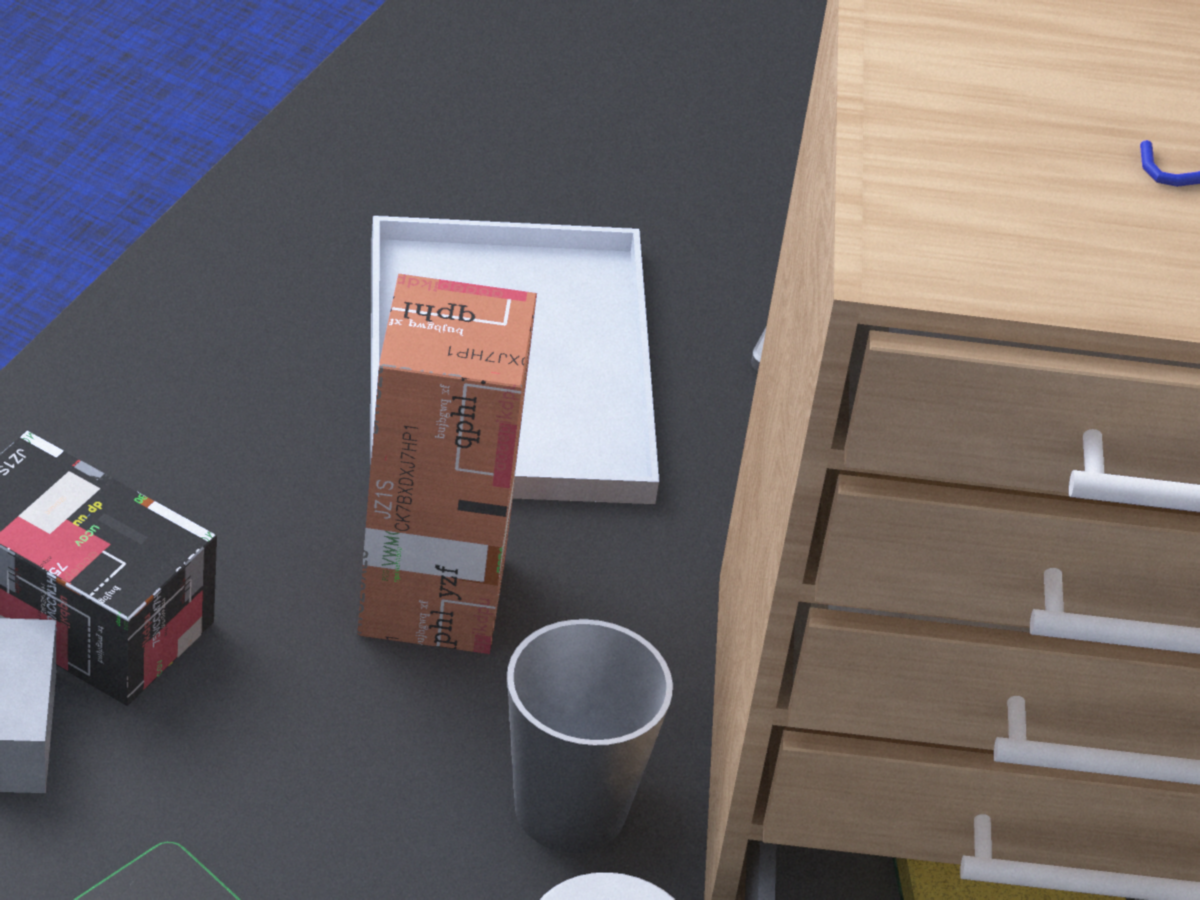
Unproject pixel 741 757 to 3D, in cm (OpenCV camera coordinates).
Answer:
(6.7, 14.5, 161.5)

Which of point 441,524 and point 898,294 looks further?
point 441,524

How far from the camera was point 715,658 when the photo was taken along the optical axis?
1.855m

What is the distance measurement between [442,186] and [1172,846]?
2.310 feet

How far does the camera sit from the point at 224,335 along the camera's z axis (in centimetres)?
199.5

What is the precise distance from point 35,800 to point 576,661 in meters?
0.284

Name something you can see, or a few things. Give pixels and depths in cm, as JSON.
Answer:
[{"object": "cup", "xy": [588, 703], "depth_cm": 175.9}]

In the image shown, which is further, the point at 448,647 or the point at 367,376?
the point at 367,376

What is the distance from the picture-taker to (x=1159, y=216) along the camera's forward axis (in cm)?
147.1

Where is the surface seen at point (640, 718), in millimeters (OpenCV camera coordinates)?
(21, 137, 1740)

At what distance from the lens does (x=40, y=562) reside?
69.32 inches

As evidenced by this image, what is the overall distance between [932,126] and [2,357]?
5.616ft

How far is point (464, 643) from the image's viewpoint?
1835mm

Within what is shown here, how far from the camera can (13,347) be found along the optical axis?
10.099 feet

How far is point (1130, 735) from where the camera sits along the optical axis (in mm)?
1570

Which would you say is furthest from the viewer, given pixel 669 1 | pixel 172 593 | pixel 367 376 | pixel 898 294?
pixel 669 1

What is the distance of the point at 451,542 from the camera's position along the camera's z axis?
1.782 metres

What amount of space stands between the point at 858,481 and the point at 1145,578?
136 millimetres
